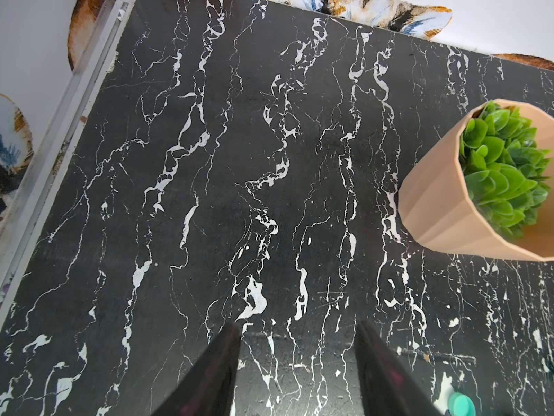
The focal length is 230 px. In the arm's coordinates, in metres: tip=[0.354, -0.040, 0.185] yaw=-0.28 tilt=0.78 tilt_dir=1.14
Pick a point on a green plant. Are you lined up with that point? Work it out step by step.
Green plant: pixel (500, 180)
Spot straight below the gripper: (276, 300)
Error right in the picture ~ 0.169 m
Error up in the picture ~ 0.090 m
Picture right, in the arm's axes = (cos(yaw), sin(yaw)) = (cos(-0.28), sin(-0.28)) = (0.961, -0.276)
Picture up, in the arm's axes = (-sin(yaw), cos(yaw)) = (0.276, 0.961)
Move = error right * picture right + error up * picture up = 0.169 * (0.961, -0.276) + 0.090 * (0.276, 0.961) = (0.187, 0.040) m
Target = tip + move = (0.354, -0.040) + (0.187, 0.040) = (0.541, 0.000) m
Length of the move = sqrt(0.187**2 + 0.040**2) = 0.191 m
Lined up (within 0.02 m)? 0.191 >= 0.02, so no
